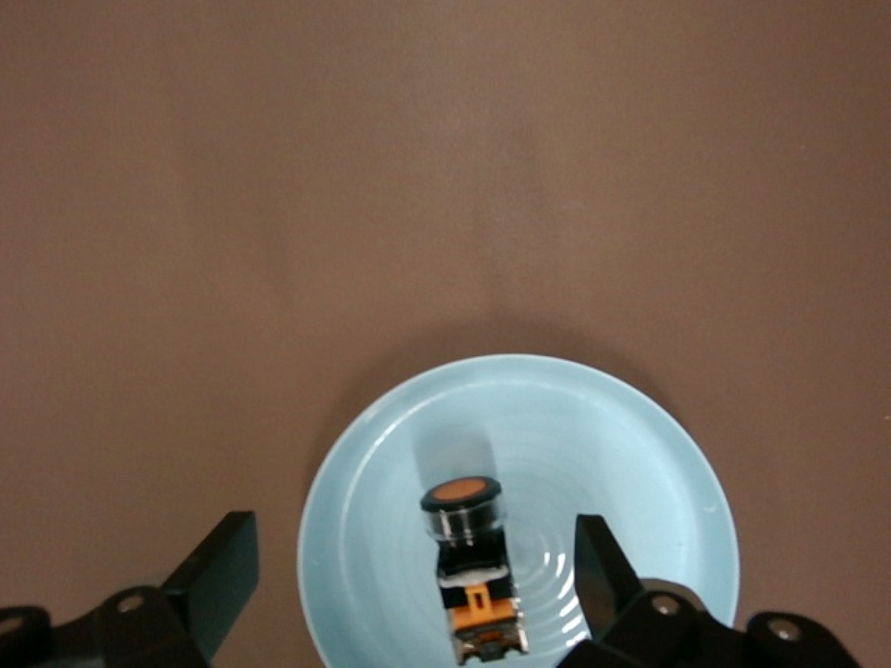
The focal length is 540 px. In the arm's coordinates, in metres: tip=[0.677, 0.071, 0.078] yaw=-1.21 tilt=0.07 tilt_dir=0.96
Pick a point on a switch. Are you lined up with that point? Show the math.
Switch: at (465, 558)
Going straight down, the gripper lands at: (434, 471)
Error right in the picture: about 0.014 m
Error up in the picture: about -0.026 m
Picture right, in the arm's axes = (cos(yaw), sin(yaw)) = (cos(-1.21), sin(-1.21)) = (0.353, -0.936)
Picture up, in the arm's axes = (-sin(yaw), cos(yaw)) = (0.936, 0.353)
Move = error right * picture right + error up * picture up = 0.014 * (0.353, -0.936) + (-0.026) * (0.936, 0.353) = (-0.019, -0.022) m
New position = tip + move = (0.677, 0.071) + (-0.019, -0.022) = (0.658, 0.049) m
Distance to move = sqrt((-0.019)^2 + (-0.022)^2) = 0.029 m
Lined up (within 0.02 m)? 0.029 >= 0.02, so no
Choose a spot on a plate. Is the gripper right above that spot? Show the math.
Plate: at (362, 558)
Going straight down, the gripper lands at: (434, 471)
Error right in the picture: about -0.033 m
Error up in the picture: about -0.040 m
Picture right, in the arm's axes = (cos(yaw), sin(yaw)) = (cos(-1.21), sin(-1.21)) = (0.353, -0.936)
Picture up, in the arm's axes = (-sin(yaw), cos(yaw)) = (0.936, 0.353)
Move = error right * picture right + error up * picture up = -0.033 * (0.353, -0.936) + (-0.040) * (0.936, 0.353) = (-0.049, 0.017) m
New position = tip + move = (0.677, 0.071) + (-0.049, 0.017) = (0.628, 0.088) m
Distance to move = sqrt((-0.049)^2 + 0.017^2) = 0.052 m
Lined up (within 0.02 m)? 0.052 >= 0.02, so no
